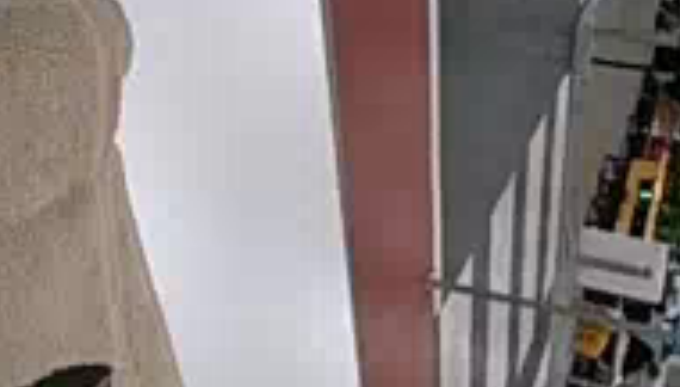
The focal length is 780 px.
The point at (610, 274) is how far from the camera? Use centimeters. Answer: Close to 734.3 centimeters.
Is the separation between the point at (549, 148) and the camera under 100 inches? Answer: no
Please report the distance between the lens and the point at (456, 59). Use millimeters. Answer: 3619 millimeters.
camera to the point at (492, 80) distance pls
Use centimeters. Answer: I'd say 427.8 centimeters.
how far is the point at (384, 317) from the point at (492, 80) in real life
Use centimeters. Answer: Best guess: 161.6 centimeters.
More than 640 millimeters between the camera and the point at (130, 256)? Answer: no
